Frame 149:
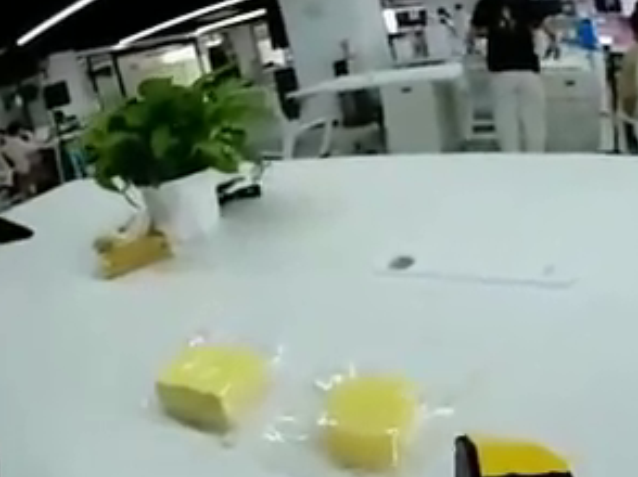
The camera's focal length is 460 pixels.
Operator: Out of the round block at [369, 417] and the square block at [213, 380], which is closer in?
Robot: Checking the round block at [369, 417] against the square block at [213, 380], the one with less depth is the round block.
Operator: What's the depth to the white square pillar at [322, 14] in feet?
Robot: The camera is separated from the white square pillar at [322, 14] by 17.2 feet.
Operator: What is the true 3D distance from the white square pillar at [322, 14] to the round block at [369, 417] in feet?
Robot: The actual distance between the white square pillar at [322, 14] and the round block at [369, 417] is close to 18.8 feet.
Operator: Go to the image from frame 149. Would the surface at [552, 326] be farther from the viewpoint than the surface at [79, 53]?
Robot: nope
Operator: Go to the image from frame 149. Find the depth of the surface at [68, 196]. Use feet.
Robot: Along the camera's viewing axis, the surface at [68, 196] is 5.2 feet out.
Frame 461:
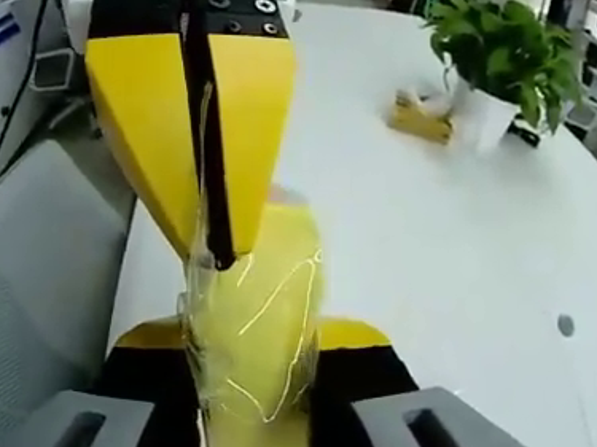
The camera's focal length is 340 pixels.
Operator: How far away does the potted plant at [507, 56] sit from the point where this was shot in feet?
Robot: The distance from the camera to the potted plant at [507, 56] comes out to 1.5 feet.
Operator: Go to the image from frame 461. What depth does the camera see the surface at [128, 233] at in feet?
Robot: The camera depth at the surface at [128, 233] is 1.4 feet.
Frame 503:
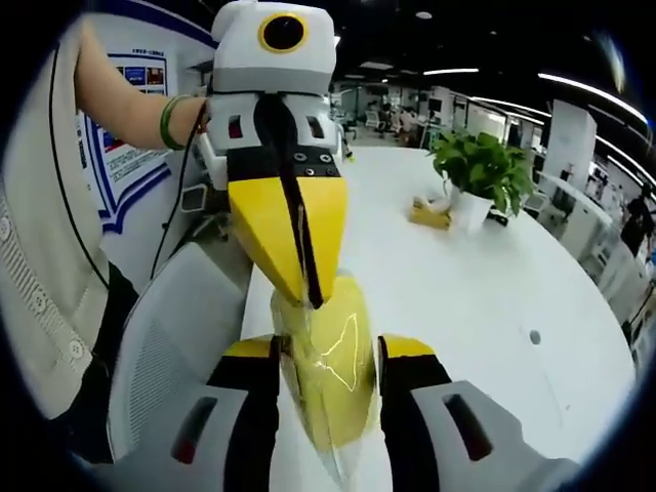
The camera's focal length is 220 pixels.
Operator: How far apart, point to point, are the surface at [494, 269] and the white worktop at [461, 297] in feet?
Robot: The vector from the surface at [494, 269] to the white worktop at [461, 297] has a length of 0.6 feet.
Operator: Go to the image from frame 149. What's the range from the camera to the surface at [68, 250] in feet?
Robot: The distance from the camera to the surface at [68, 250] comes out to 3.2 feet.
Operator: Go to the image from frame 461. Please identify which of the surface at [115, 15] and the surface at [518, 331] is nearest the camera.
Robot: Of the surface at [115, 15] and the surface at [518, 331], the one in front from the camera's view is the surface at [115, 15].
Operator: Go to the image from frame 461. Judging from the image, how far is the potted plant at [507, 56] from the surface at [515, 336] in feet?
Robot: Between the potted plant at [507, 56] and the surface at [515, 336], the distance is 1.5 feet.
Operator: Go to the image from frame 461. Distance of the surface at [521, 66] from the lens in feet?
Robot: The camera sees the surface at [521, 66] at a depth of 1.5 feet.
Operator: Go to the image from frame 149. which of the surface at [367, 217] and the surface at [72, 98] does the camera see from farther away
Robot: Between the surface at [367, 217] and the surface at [72, 98], the more distant from the lens is the surface at [72, 98].
